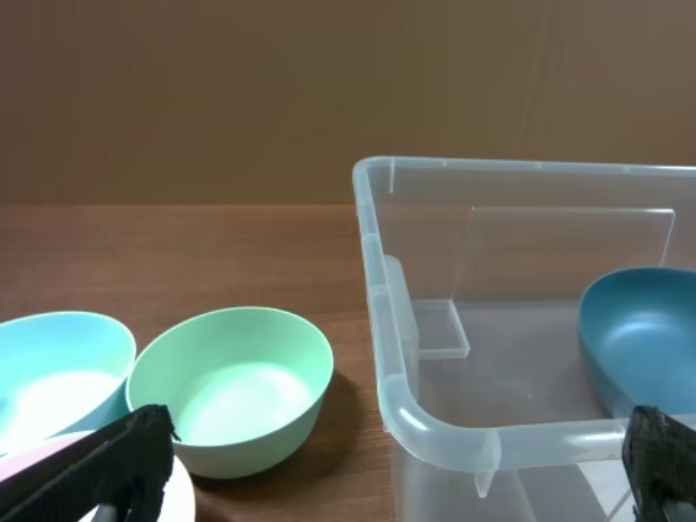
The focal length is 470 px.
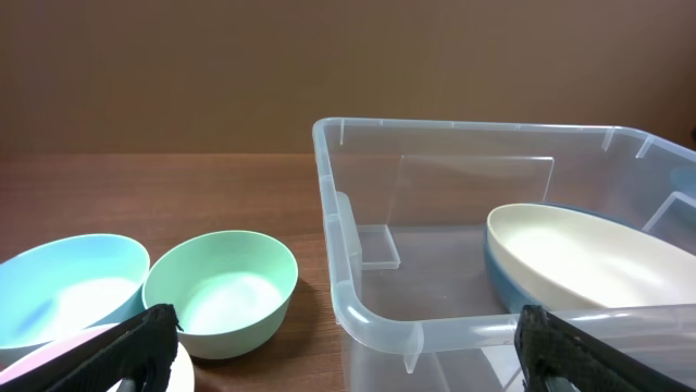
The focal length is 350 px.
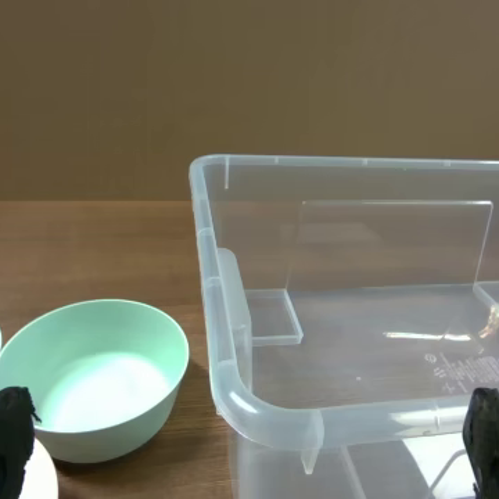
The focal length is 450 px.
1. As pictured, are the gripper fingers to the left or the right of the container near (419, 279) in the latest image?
left
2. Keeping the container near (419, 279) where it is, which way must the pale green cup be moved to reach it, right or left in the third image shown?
right
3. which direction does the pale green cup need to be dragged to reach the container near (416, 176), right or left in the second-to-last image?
right
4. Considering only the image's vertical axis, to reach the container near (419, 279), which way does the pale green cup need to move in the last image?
up
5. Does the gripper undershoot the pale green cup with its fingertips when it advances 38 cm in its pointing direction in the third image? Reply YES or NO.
NO
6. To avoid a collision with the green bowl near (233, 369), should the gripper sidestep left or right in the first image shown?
right
